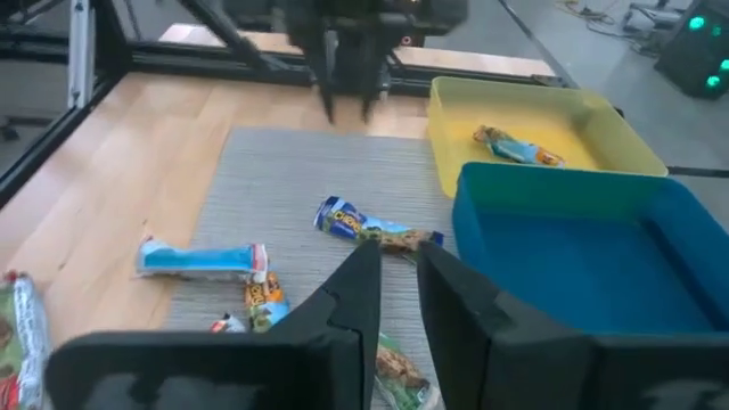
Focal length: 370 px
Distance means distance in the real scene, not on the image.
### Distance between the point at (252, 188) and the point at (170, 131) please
15.6 centimetres

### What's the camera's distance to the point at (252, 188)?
42.4 centimetres

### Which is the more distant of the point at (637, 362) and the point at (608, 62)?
the point at (608, 62)

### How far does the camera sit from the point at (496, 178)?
40.1 centimetres

